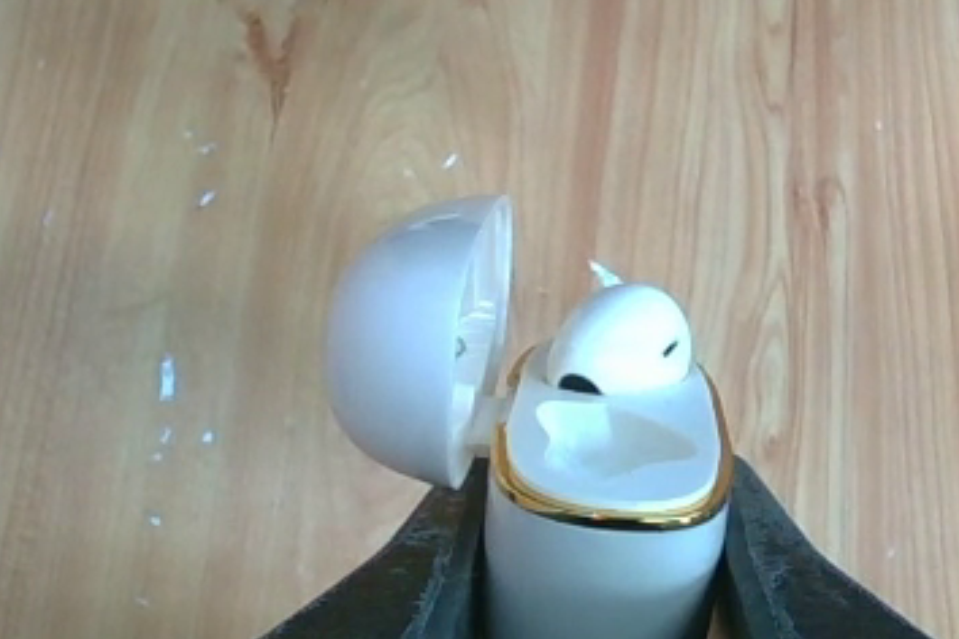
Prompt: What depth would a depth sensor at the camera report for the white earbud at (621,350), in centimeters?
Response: 12.4 cm

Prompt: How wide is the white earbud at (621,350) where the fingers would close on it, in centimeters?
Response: 1.5 cm

